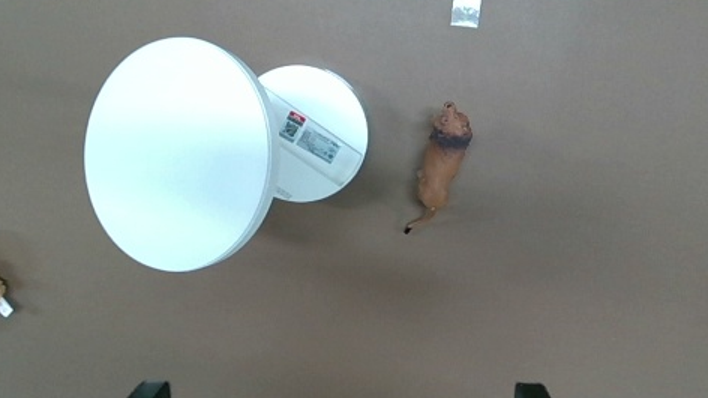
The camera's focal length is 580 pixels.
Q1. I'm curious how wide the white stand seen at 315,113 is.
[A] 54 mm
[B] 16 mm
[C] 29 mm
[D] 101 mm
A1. [D]

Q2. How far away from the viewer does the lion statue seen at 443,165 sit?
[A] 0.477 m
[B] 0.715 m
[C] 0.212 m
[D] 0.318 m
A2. [A]

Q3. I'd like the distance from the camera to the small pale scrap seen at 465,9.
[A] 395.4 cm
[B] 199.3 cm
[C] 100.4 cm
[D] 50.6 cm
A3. [D]

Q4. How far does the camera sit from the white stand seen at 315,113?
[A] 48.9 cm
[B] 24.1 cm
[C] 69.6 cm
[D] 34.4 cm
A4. [A]

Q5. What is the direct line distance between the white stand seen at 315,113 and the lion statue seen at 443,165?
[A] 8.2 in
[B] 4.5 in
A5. [B]

